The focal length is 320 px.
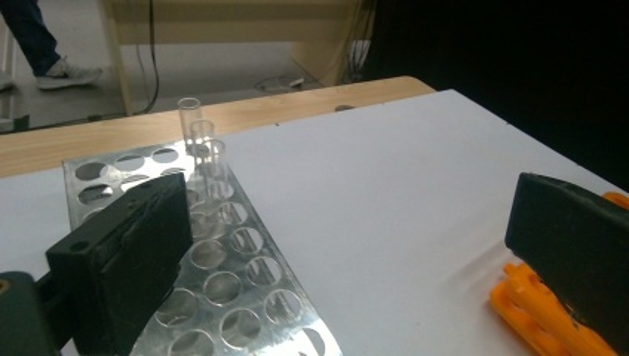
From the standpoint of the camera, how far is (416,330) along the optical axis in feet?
0.818

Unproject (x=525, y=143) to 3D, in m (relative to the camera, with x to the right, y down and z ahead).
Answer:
(0.343, -0.056, 0.518)

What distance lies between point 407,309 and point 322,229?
10.1cm

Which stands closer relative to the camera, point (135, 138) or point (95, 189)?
point (95, 189)

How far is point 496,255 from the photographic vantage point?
12.71 inches

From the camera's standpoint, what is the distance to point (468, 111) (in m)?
0.566

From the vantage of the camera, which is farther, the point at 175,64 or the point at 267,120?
the point at 175,64

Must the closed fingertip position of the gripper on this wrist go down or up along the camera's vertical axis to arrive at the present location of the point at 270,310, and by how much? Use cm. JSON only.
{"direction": "down", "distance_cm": 6.6}

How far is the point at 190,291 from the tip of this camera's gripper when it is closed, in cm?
10.6

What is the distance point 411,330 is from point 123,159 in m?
0.248

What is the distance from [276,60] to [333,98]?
6.278 ft

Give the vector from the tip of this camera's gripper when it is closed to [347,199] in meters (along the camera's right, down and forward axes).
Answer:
(0.026, 0.021, 0.233)

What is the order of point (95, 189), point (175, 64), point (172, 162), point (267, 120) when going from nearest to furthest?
point (95, 189), point (172, 162), point (267, 120), point (175, 64)

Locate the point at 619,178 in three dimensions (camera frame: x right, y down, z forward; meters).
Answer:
(0.876, 0.002, 0.917)

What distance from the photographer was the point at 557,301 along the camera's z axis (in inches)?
9.17

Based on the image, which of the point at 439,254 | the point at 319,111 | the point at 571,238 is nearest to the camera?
the point at 571,238

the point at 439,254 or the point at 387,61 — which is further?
the point at 387,61

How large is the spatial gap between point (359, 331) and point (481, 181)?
0.905ft

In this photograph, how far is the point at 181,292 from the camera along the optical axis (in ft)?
0.534

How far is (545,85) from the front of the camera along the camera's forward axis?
1032 mm

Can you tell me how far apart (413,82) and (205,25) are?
3.724 ft

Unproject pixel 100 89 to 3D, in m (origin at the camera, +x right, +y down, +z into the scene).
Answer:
(-1.099, -0.453, 1.640)

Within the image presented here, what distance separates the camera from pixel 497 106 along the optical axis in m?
1.182

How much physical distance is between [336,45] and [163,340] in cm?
193.7

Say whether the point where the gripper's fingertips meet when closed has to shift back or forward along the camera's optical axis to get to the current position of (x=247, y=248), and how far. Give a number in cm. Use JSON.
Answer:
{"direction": "forward", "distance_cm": 7.9}

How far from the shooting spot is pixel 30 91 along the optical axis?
1.528m

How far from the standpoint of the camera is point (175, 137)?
1.326 feet
